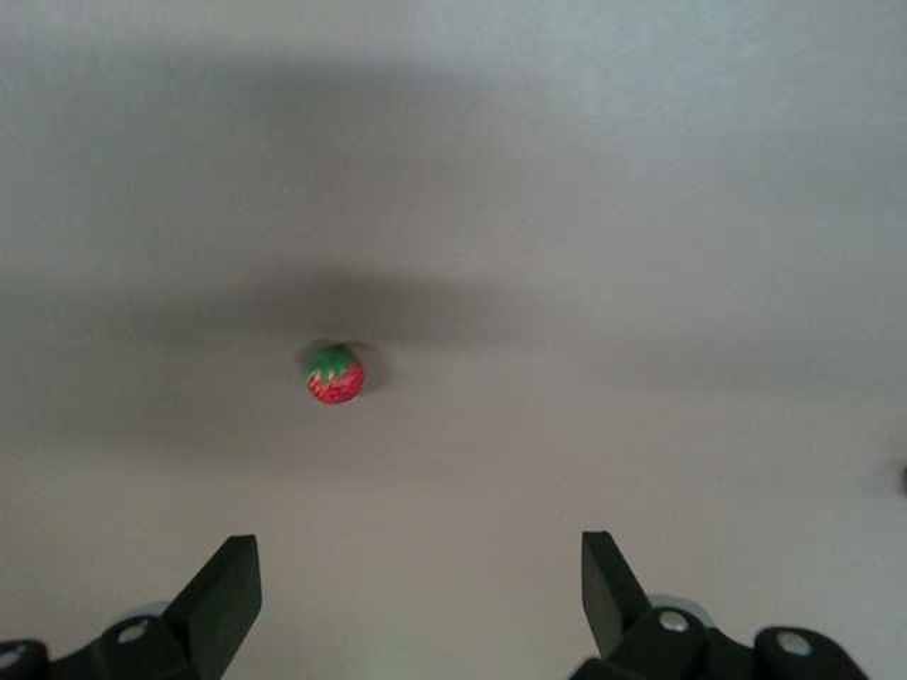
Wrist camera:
How deep is the strawberry relative to the fingertips, in the gripper's pointing direction?
14 cm
Where is the strawberry left-right relative to the gripper fingers, and how far?
5 cm to the left
